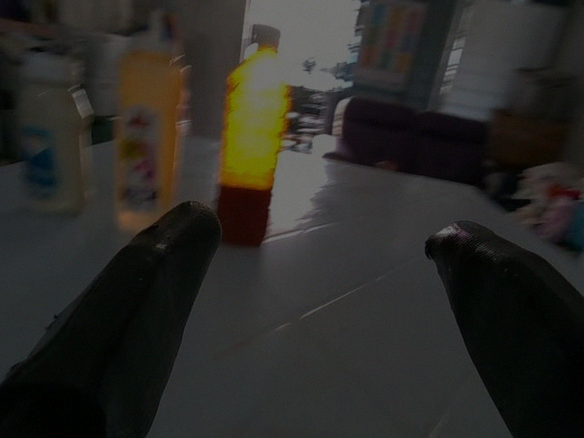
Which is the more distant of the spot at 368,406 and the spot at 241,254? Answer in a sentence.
For the spot at 368,406 versus the spot at 241,254, the deeper object is the spot at 241,254.
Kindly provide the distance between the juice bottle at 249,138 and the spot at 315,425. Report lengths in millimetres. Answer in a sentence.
The direct distance between the juice bottle at 249,138 and the spot at 315,425 works out to 226 millimetres.
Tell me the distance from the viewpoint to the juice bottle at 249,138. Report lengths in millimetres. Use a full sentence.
The distance from the camera to the juice bottle at 249,138 comes out to 319 millimetres.
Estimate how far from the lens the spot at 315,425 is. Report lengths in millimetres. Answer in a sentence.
Seen from the camera, the spot at 315,425 lies at a depth of 174 millimetres.
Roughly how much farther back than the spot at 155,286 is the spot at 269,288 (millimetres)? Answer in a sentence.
The extra depth of the spot at 269,288 over the spot at 155,286 is 218 millimetres.
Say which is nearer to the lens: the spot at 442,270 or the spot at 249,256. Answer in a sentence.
Weighing the spot at 442,270 against the spot at 249,256 for camera distance, the nearer is the spot at 442,270.
